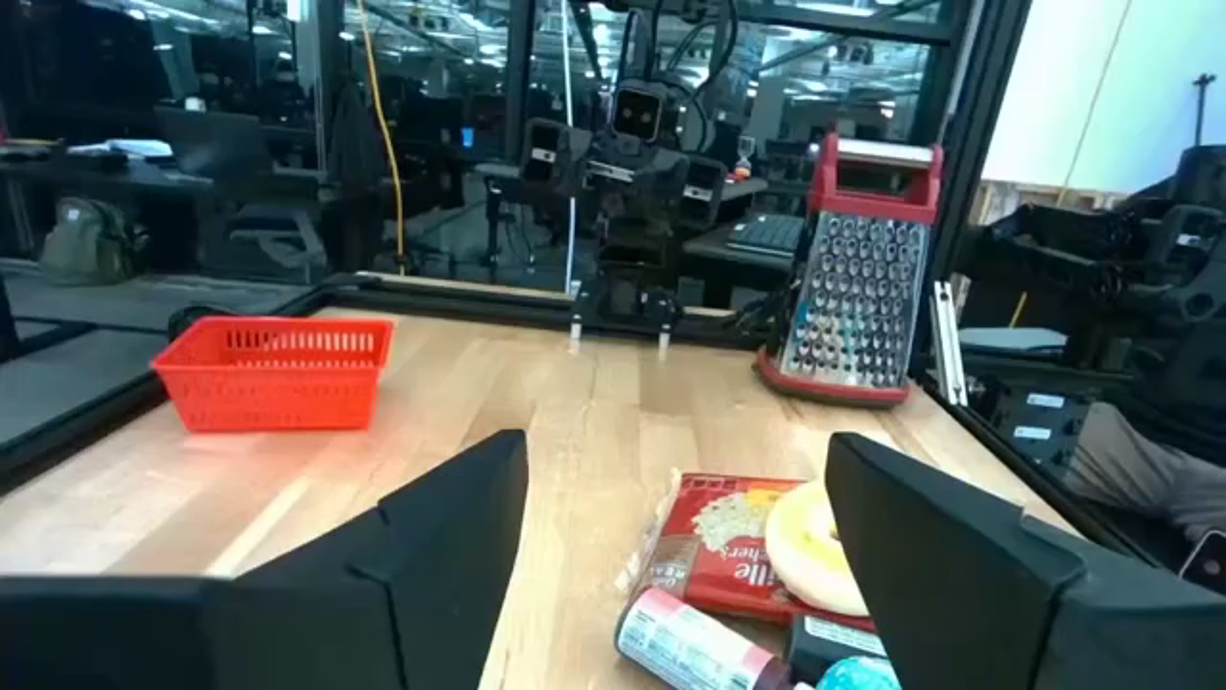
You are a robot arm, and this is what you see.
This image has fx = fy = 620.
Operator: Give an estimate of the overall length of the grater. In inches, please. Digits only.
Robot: 10.1
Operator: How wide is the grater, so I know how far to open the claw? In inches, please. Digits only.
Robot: 5.0
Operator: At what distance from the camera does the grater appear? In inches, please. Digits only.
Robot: 24.5
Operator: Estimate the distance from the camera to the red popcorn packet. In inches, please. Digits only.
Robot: 13.6
